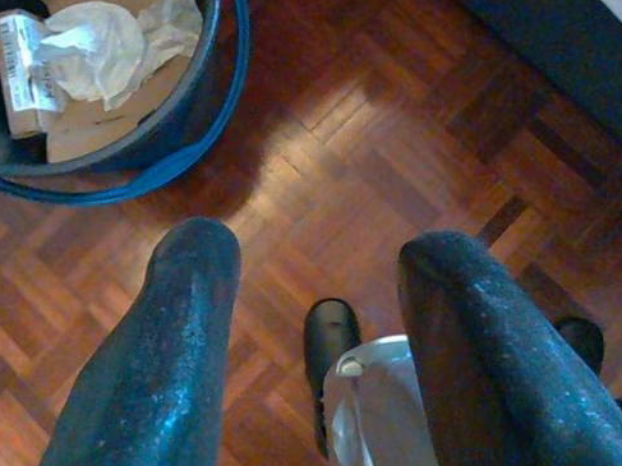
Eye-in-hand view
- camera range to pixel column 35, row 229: 66.2 cm
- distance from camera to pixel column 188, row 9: 52.9 cm
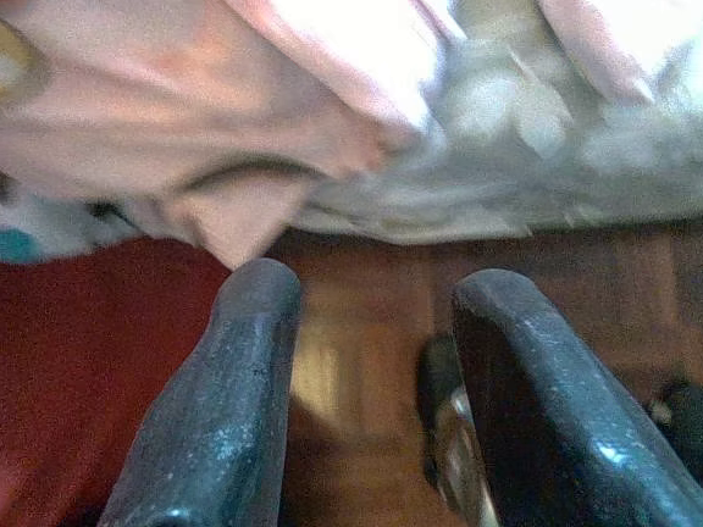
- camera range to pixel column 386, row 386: 66.5 cm
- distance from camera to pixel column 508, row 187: 38.3 cm
